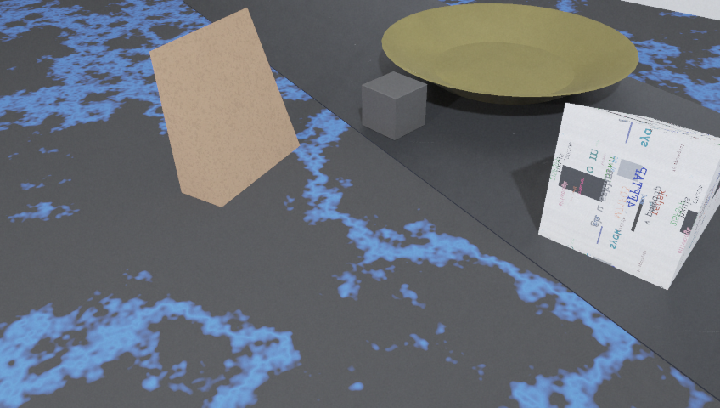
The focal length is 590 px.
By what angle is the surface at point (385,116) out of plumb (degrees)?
0 degrees.
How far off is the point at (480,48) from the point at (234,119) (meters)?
0.26m.
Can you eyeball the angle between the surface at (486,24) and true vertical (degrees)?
58 degrees.
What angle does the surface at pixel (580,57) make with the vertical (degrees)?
68 degrees.
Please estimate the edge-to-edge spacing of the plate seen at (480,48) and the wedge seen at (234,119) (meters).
0.10m.
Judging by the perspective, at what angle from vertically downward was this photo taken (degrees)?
54 degrees.
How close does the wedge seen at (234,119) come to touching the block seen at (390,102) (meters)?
0.05m.
